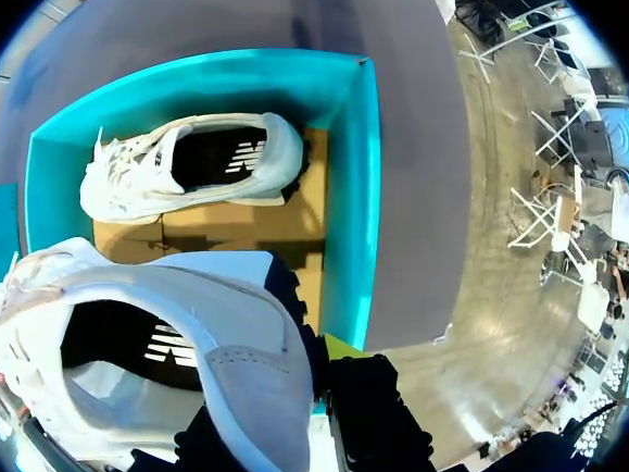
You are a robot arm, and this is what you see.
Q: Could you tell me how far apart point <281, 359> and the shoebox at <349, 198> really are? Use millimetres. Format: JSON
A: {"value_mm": 136}
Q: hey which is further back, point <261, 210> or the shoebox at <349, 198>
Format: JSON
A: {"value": "point <261, 210>"}
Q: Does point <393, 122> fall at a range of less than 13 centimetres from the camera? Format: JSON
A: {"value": false}
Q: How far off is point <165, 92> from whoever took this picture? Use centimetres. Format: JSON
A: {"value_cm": 14}
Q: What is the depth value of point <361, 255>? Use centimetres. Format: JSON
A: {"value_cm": 15}
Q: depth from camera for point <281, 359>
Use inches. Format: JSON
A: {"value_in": 3}
